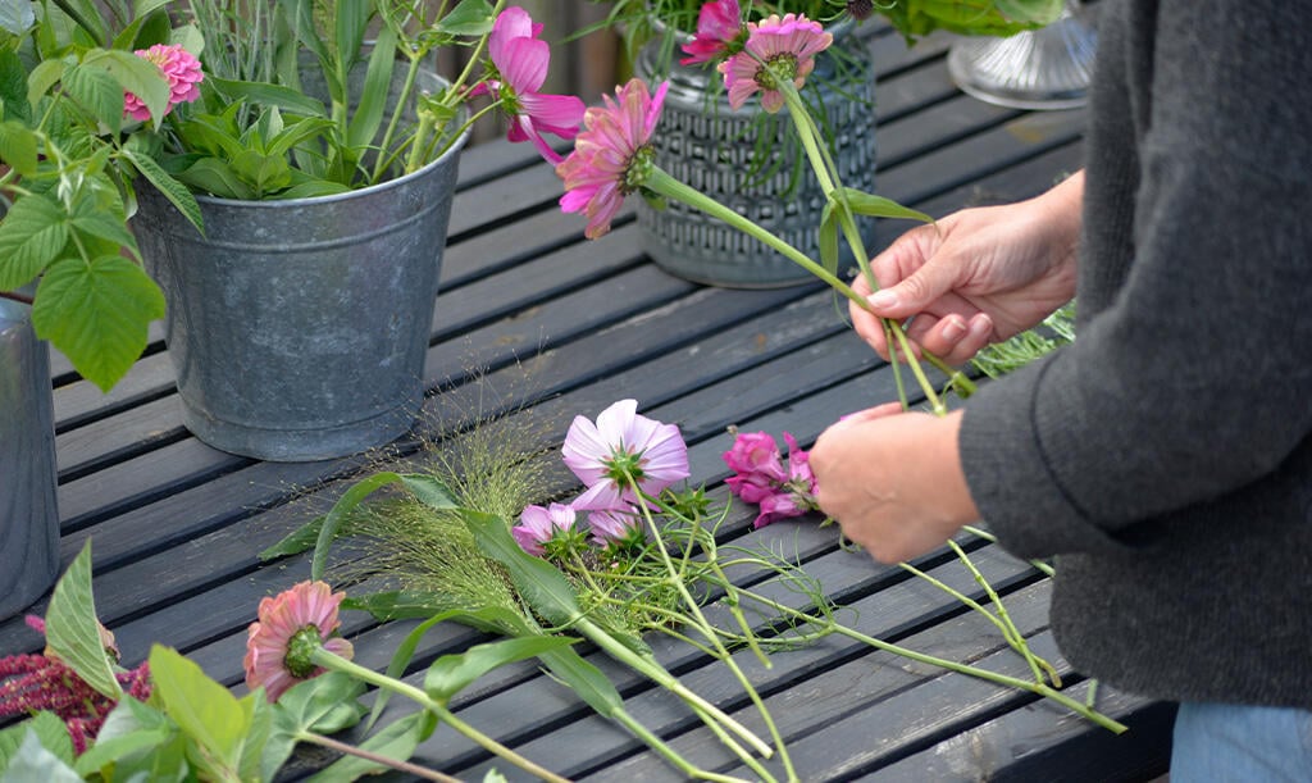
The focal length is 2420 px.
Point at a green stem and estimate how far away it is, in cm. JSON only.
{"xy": [431, 708], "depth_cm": 150.7}
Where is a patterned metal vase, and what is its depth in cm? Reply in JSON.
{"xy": [754, 167], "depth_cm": 208.2}
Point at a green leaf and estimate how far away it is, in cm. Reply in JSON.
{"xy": [80, 626], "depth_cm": 154.1}
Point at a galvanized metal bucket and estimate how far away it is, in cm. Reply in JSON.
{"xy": [304, 313], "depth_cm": 182.8}
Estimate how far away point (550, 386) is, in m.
2.022
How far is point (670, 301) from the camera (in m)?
2.167
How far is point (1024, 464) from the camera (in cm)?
127.3
